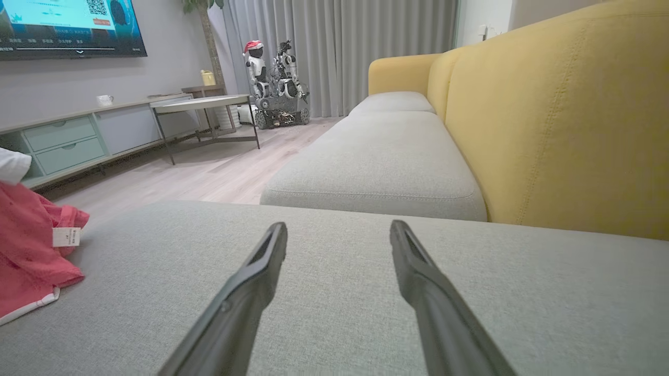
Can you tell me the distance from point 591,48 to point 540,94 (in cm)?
8.5

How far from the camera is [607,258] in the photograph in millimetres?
296

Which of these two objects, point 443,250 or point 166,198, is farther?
point 166,198

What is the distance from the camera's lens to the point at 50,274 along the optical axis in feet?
1.029

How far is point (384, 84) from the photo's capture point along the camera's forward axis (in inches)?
104.35

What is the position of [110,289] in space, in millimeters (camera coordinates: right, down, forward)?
(-277, 99, 308)

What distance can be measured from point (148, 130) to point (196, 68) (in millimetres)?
1358

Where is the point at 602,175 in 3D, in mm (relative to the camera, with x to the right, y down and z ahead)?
(441, -55, 406)

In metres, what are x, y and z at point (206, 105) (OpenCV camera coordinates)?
(-0.978, -0.791, 1.938)

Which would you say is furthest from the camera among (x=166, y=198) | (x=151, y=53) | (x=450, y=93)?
(x=151, y=53)

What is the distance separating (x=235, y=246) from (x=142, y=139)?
2455 mm

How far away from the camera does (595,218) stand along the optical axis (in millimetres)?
439

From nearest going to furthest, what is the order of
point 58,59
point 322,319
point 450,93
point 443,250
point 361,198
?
point 322,319
point 443,250
point 361,198
point 450,93
point 58,59

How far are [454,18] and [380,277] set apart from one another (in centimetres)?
372.2

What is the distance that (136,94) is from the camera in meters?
2.403

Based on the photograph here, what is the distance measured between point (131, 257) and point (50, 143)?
199.7cm

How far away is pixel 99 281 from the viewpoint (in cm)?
32.3

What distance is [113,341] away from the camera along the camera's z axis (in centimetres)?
24.3

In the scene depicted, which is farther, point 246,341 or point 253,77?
point 253,77

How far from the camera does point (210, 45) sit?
2987 millimetres

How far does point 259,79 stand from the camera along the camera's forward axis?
11.249 feet

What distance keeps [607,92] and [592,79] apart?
0.028 m

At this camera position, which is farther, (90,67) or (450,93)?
(90,67)
